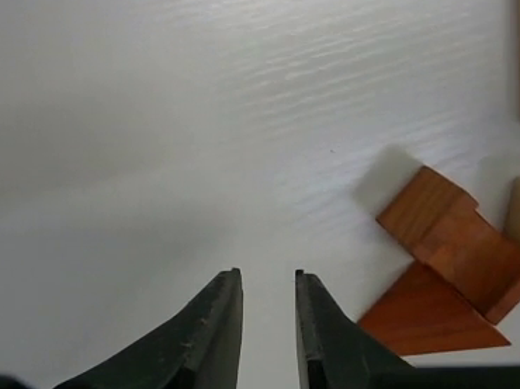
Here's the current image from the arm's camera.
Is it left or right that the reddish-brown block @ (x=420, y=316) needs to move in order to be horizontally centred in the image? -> left
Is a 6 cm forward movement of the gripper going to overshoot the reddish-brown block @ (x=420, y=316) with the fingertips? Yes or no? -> yes
